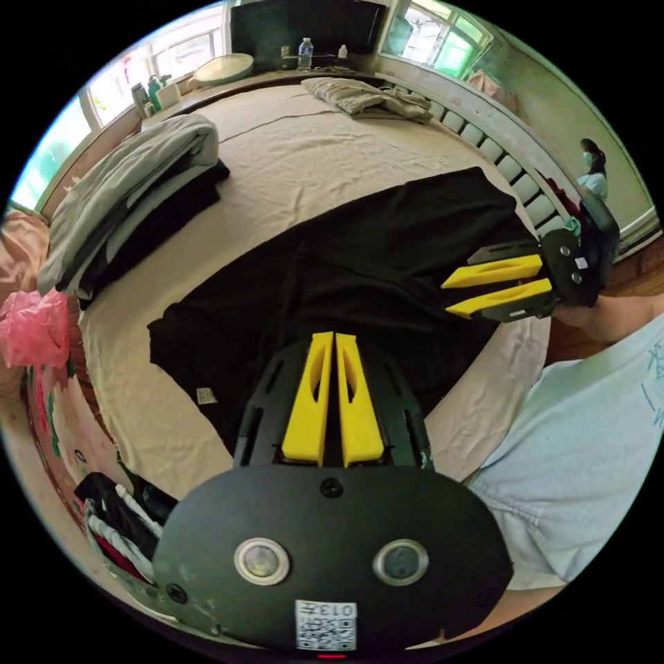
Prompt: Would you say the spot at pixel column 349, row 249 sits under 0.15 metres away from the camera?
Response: No

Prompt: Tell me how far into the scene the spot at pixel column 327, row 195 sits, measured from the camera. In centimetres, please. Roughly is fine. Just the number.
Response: 25

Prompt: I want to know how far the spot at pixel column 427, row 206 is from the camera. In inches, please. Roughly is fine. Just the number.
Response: 10

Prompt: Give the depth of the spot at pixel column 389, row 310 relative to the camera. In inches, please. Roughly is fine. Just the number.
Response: 8

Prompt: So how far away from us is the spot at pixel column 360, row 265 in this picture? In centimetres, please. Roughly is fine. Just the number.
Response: 22

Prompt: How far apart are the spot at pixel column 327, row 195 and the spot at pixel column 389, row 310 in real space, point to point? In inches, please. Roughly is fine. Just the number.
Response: 8

